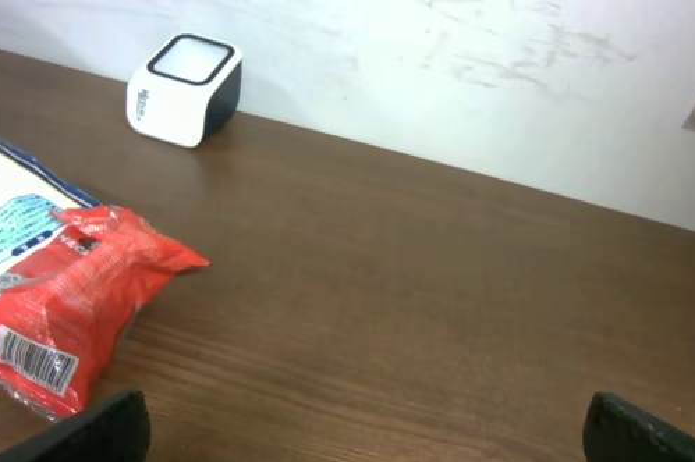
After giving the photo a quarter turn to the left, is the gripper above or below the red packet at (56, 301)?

above

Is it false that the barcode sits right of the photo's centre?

yes

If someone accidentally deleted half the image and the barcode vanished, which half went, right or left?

left

